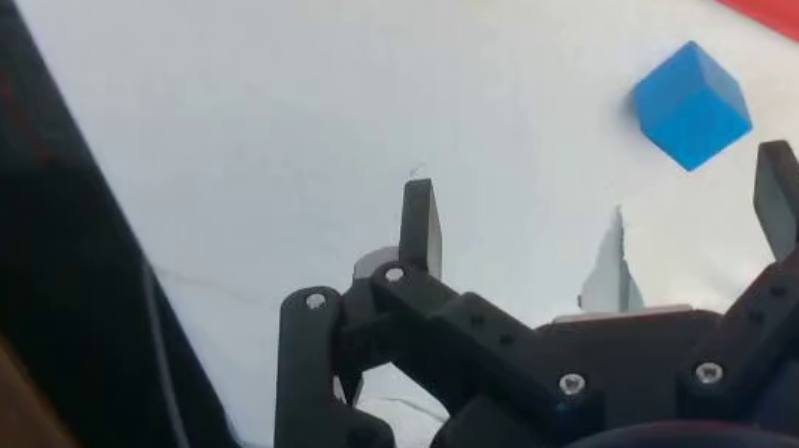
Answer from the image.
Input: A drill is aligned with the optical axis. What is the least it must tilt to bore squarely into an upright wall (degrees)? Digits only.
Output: 47
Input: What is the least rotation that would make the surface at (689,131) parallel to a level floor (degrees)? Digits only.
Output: 1
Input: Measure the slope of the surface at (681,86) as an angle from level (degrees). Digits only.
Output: 88
